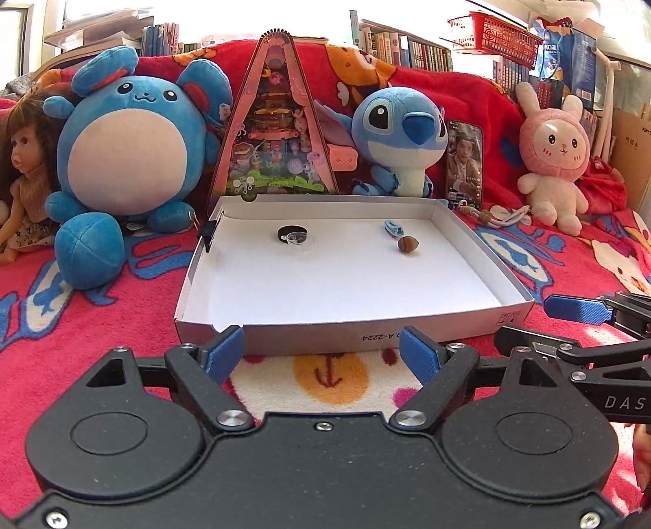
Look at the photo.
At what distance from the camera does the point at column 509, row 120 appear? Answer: around 48.9 centimetres
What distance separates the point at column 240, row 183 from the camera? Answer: around 37.3 centimetres
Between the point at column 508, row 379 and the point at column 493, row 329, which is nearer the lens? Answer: the point at column 508, row 379
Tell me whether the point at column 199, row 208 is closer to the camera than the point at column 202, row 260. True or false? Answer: false
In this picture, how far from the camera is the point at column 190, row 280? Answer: around 22.5 centimetres
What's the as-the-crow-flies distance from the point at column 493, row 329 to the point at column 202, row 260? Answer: around 27.2 centimetres
